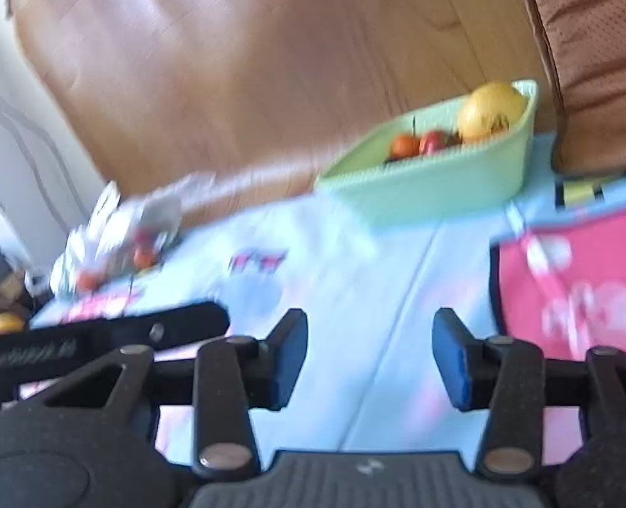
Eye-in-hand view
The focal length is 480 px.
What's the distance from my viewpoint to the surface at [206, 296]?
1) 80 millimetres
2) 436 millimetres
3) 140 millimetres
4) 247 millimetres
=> 2
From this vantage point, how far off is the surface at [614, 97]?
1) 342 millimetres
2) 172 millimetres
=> 1
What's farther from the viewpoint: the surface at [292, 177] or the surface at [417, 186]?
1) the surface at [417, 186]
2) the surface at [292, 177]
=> 2
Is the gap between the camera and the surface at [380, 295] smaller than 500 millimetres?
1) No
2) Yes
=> 2
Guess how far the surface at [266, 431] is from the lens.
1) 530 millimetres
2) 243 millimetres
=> 2
